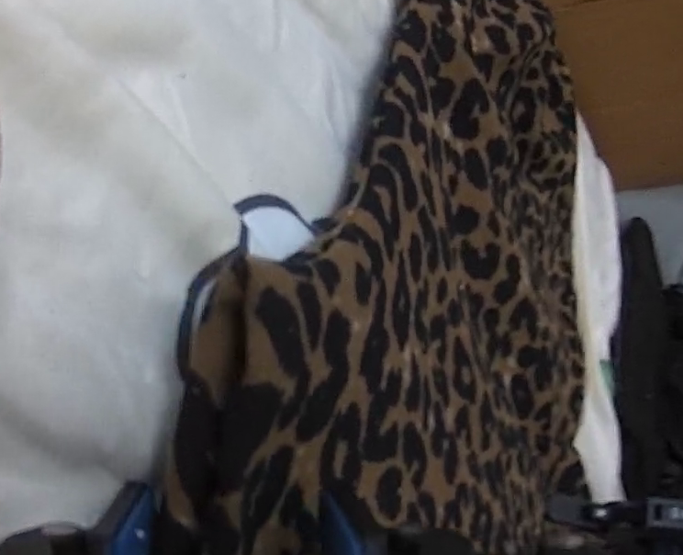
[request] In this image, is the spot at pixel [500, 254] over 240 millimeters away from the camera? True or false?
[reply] true
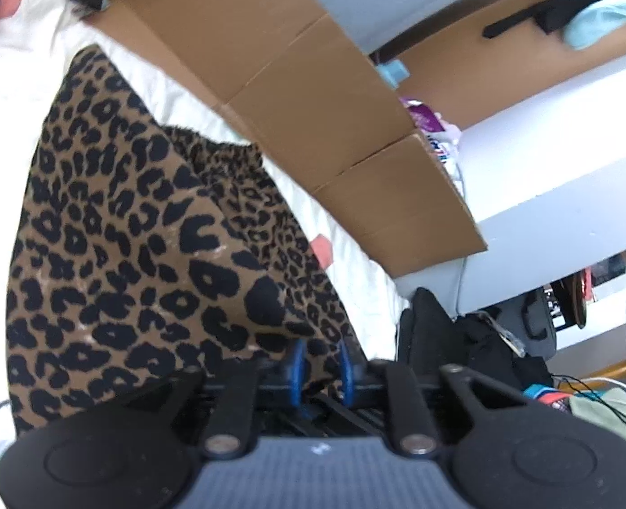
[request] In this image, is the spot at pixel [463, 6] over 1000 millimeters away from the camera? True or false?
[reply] false
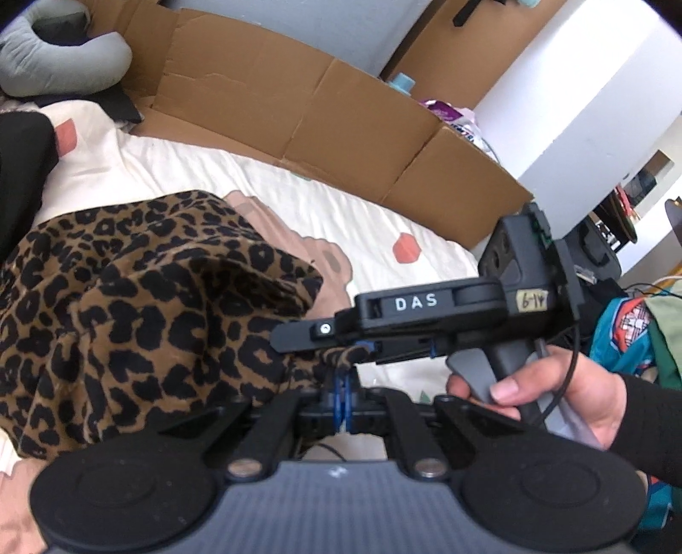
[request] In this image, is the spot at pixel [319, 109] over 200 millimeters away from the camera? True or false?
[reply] true
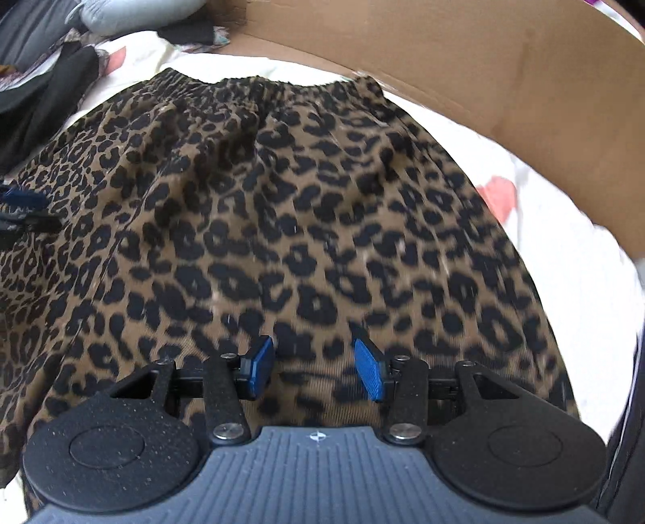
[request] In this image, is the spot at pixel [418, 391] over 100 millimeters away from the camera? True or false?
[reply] false
